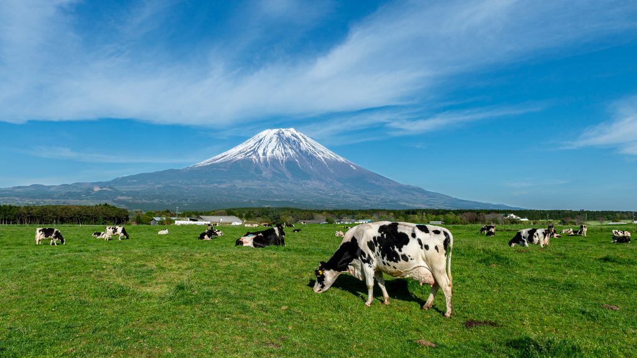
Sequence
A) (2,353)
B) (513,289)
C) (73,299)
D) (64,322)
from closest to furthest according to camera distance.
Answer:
(2,353) < (64,322) < (73,299) < (513,289)

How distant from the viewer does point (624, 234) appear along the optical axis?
1157 inches

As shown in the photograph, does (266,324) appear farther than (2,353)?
Yes

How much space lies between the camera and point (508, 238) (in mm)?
33562

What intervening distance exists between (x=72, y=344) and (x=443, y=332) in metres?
8.06

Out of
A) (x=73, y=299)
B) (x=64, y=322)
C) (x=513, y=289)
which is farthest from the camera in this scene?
(x=513, y=289)

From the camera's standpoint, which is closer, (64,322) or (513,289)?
(64,322)

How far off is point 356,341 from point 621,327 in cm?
668

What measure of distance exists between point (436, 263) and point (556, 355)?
383 cm

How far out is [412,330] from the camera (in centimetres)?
863

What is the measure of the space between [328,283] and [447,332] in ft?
13.5

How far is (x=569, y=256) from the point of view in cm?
1752

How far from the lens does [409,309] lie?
33.7 feet

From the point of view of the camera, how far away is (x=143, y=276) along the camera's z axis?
12.0m

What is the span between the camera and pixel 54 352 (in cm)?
646

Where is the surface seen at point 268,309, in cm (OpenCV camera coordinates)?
(-135, 353, 945)

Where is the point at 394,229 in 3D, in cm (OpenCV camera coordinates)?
(233, 156, 1078)

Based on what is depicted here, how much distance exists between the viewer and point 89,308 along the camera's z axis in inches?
350

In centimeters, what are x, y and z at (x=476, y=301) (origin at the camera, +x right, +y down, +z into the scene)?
(493, 383, 1091)

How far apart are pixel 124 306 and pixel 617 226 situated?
63.2 meters

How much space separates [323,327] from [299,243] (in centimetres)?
1782

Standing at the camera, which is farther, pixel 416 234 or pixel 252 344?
pixel 416 234

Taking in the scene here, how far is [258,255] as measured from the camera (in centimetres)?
1714
